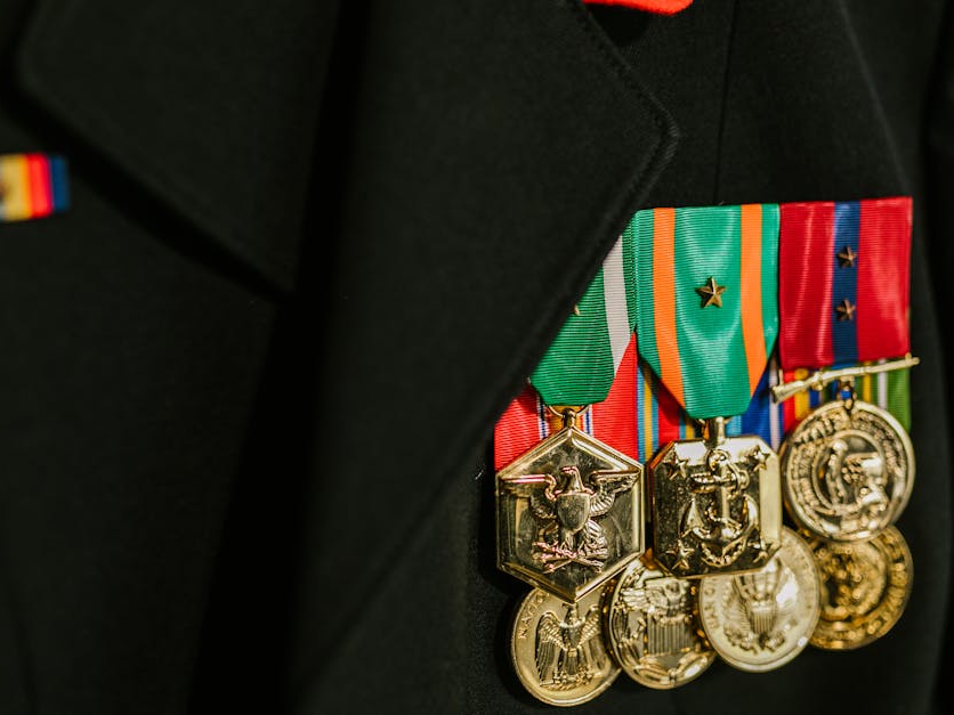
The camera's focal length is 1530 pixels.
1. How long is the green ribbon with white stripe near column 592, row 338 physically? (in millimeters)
41
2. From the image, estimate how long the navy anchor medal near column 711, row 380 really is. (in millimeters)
88
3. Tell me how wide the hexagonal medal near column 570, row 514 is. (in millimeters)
37
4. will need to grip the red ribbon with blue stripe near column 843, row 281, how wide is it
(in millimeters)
32
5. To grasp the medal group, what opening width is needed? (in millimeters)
100
